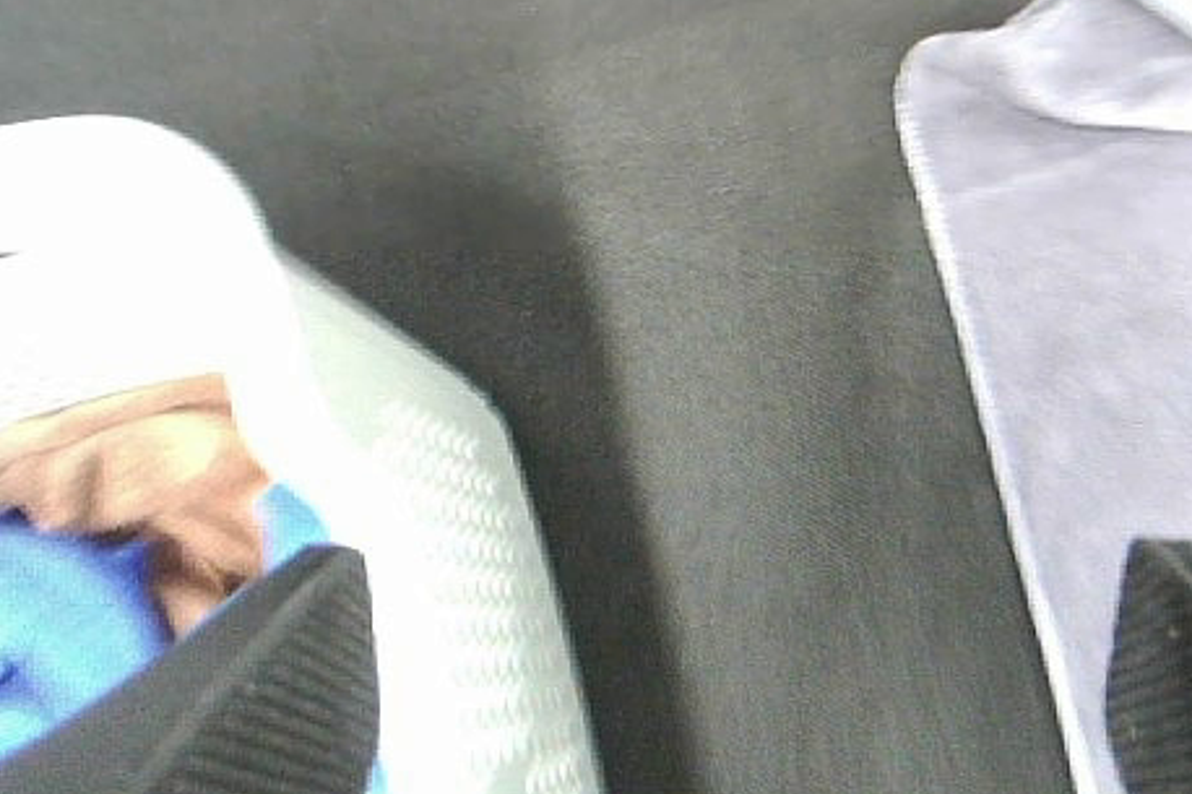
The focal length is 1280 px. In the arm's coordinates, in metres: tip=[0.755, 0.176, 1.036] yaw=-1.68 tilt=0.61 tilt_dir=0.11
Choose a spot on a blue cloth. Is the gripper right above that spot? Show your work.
Blue cloth: pixel (45, 641)
Spot straight below the gripper: (859, 616)
Offset right in the image ≈ -0.221 m
Offset up in the image ≈ -0.009 m
Image right, in the arm's axes = (cos(yaw), sin(yaw)) = (cos(-1.68), sin(-1.68)) = (-0.109, -0.994)
Image up, in the arm's axes = (-sin(yaw), cos(yaw)) = (0.994, -0.109)
Move = offset right × image right + offset up × image up = -0.221 × (-0.109, -0.994) + (-0.009) × (0.994, -0.109) = (0.015, 0.221) m
Goal = tip + move = (0.755, 0.176) + (0.015, 0.221) = (0.770, 0.397) m
Distance to move = √(0.015² + 0.221²) = 0.222 m
Lined up (within 0.02 m)? 0.222 ≥ 0.02, so no
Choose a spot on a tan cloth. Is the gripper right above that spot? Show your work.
Tan cloth: pixel (136, 472)
Spot straight below the gripper: (859, 616)
Offset right in the image ≈ -0.223 m
Offset up in the image ≈ 0.041 m
Image right, in the arm's axes = (cos(yaw), sin(yaw)) = (cos(-1.68), sin(-1.68)) = (-0.109, -0.994)
Image up, in the arm's axes = (-sin(yaw), cos(yaw)) = (0.994, -0.109)
Move = offset right × image right + offset up × image up = -0.223 × (-0.109, -0.994) + 0.041 × (0.994, -0.109) = (0.065, 0.217) m
Goal = tip + move = (0.755, 0.176) + (0.065, 0.217) = (0.820, 0.393) m
Distance to move = √(0.065² + 0.217²) = 0.227 m
Lined up (within 0.02 m)? 0.227 ≥ 0.02, so no
